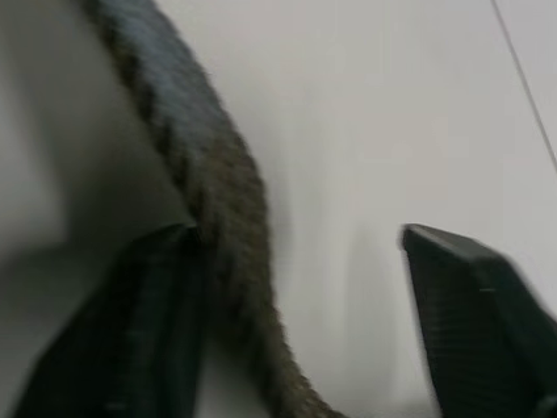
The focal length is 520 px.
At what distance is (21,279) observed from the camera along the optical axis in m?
0.08

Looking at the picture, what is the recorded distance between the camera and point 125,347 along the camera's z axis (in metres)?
0.06

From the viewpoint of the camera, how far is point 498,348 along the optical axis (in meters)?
0.07

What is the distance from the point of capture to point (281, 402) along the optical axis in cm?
7.8

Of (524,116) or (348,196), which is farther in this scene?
(524,116)

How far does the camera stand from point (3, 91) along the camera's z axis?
78mm

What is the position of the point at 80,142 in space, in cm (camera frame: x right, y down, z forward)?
(-3.3, -1.1, 8.4)

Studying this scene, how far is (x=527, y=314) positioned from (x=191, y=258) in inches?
1.78

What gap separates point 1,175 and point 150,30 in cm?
3.2

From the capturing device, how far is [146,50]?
0.226ft

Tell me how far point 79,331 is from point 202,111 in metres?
0.03

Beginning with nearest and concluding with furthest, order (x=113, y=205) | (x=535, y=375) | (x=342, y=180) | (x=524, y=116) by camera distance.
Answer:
(x=535, y=375) < (x=113, y=205) < (x=342, y=180) < (x=524, y=116)

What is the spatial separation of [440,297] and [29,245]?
6.4cm

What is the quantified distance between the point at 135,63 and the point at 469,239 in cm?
6.0

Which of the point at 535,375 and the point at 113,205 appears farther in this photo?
the point at 113,205

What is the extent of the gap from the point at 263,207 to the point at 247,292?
16 millimetres

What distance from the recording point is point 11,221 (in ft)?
0.25

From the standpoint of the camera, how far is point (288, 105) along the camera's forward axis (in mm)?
116

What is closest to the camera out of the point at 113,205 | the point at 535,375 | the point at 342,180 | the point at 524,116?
the point at 535,375

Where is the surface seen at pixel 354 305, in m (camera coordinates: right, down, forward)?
(0.018, 0.023, 0.121)

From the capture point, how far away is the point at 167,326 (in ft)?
0.21

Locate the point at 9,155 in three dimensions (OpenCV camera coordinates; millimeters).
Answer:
(-41, -8, 78)

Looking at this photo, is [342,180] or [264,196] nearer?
[264,196]
